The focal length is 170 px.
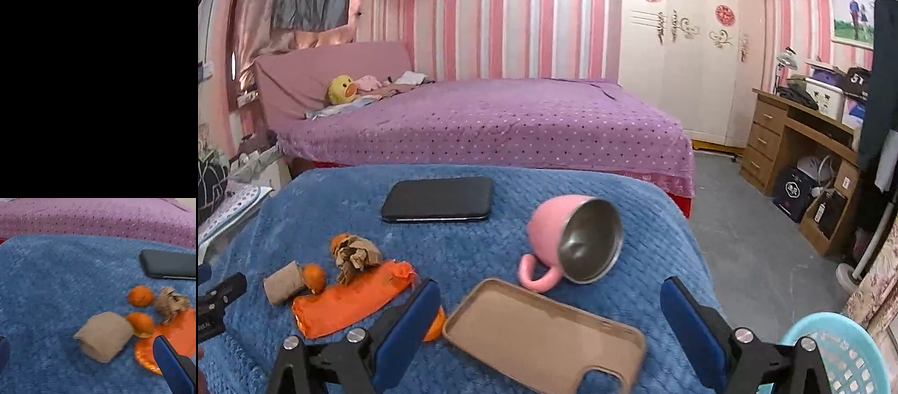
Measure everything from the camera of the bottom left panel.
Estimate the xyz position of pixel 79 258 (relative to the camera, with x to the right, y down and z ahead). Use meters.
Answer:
(-0.035, -0.075, 0.338)

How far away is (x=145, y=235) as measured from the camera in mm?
892

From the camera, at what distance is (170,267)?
317mm

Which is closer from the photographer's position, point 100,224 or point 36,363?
point 36,363

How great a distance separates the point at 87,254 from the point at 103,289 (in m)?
0.108

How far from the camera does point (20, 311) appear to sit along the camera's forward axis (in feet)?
0.724

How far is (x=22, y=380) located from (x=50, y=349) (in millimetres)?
49

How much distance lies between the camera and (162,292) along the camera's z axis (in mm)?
230

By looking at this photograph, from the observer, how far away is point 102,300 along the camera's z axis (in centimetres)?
25.5

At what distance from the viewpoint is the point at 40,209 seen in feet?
2.994

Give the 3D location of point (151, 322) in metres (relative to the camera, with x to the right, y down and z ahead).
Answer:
(0.064, 0.032, 0.202)

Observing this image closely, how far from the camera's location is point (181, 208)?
1228 millimetres

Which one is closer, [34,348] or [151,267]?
[34,348]

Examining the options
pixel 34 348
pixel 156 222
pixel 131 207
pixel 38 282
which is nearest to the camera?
pixel 34 348

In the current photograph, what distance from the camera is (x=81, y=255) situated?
0.346 meters

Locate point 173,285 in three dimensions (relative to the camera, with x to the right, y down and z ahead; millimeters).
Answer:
(136, -17, 295)

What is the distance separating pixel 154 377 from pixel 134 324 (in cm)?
6.8

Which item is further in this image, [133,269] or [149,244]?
[149,244]

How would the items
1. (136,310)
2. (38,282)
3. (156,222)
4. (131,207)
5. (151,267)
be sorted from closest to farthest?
1. (136,310)
2. (38,282)
3. (151,267)
4. (156,222)
5. (131,207)

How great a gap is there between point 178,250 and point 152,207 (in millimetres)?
880

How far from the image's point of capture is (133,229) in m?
0.881

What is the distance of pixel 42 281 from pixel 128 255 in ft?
0.607

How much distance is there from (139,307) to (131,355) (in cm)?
8.1
